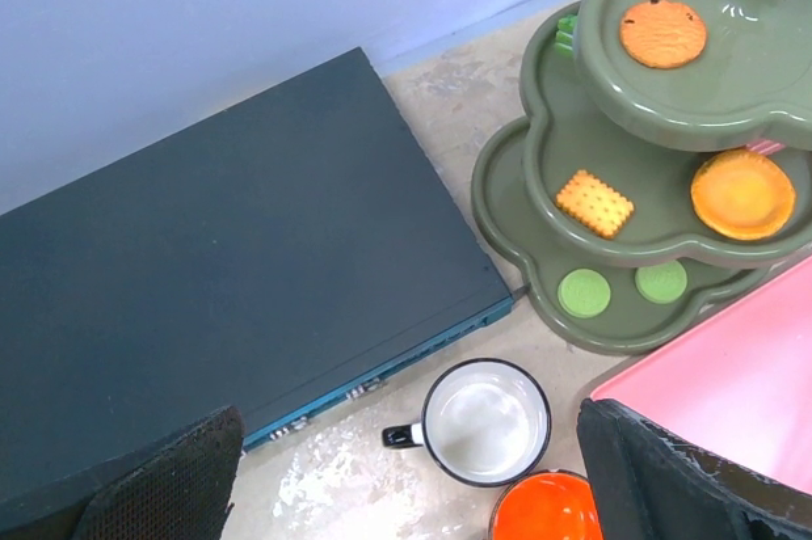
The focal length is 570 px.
**which direction should the gripper slide sideways so it gets farther from the square biscuit at pixel (589, 199)?**
Left.

**Toward the square biscuit at pixel (589, 199), how far does the brown biscuit at pixel (663, 30) need to go in each camera direction: left/right, up/down, forward/back?**
Left 1.5 centimetres, down 6.7 centimetres and forward 9.4 centimetres.

